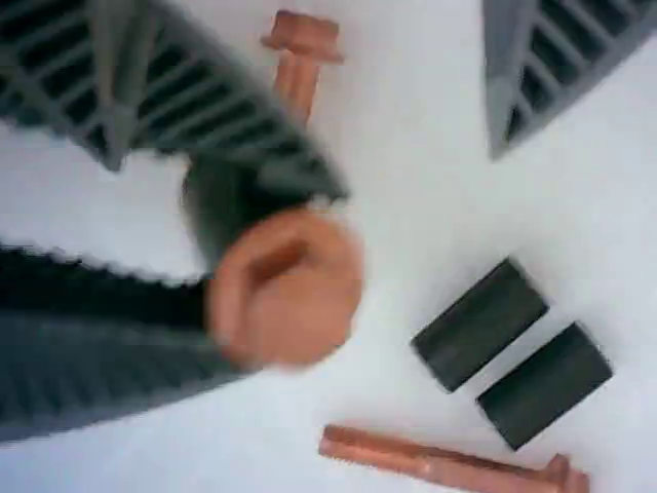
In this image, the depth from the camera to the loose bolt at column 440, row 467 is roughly 9.1 inches.
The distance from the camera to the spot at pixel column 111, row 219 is 11.8 inches.
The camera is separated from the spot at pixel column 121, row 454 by 10.4 inches.
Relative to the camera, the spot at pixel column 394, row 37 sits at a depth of 12.2 inches.
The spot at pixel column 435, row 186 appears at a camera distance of 10.9 inches.
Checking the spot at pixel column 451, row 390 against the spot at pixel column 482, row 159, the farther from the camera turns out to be the spot at pixel column 482, row 159.
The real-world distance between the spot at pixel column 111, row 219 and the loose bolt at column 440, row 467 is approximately 9.6 inches.
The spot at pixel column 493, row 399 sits 9.3 inches from the camera.
